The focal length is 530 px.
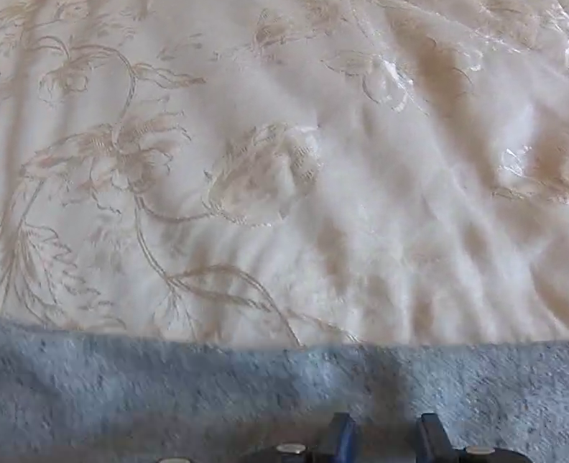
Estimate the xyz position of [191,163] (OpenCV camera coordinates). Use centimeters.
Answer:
(-4.6, -3.3, 25.9)

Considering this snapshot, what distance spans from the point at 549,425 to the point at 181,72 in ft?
0.879

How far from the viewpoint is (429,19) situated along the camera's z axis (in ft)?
1.030

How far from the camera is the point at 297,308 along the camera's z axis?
0.673ft

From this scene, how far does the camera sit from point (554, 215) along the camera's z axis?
0.702ft

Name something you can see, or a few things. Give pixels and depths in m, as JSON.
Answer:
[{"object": "cream bedspread", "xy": [374, 111], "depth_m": 0.265}]

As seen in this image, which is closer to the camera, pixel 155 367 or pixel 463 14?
pixel 155 367

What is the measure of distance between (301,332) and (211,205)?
0.076m

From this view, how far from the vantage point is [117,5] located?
15.32 inches

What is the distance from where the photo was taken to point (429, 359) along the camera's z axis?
181 millimetres

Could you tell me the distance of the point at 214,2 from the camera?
1.183ft

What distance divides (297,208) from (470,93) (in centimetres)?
11.5

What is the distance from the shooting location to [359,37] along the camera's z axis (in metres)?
0.308

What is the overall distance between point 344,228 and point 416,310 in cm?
4.7

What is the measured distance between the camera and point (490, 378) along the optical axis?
17.3 cm

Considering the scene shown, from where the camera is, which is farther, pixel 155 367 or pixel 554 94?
pixel 554 94

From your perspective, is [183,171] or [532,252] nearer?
[532,252]

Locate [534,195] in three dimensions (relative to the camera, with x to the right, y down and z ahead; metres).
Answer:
(0.111, -0.018, 0.222)
